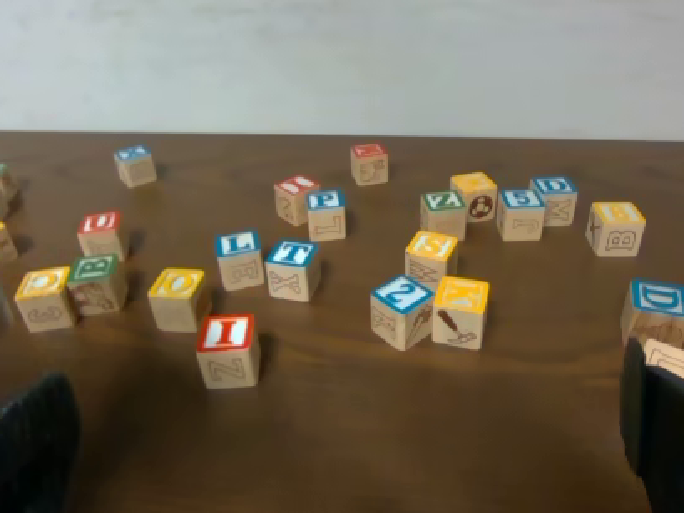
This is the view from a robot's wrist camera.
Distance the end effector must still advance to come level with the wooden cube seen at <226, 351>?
17.1cm

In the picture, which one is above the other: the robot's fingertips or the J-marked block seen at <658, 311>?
the J-marked block seen at <658, 311>

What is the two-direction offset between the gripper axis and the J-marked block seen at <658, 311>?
right 18.2cm / down 10.6cm

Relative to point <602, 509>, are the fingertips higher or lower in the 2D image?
higher

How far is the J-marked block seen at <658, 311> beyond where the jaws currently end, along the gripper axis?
19.6cm

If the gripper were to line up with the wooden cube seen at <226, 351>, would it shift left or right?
left

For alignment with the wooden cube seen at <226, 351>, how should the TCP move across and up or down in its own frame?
left 6.7cm / down 11.7cm

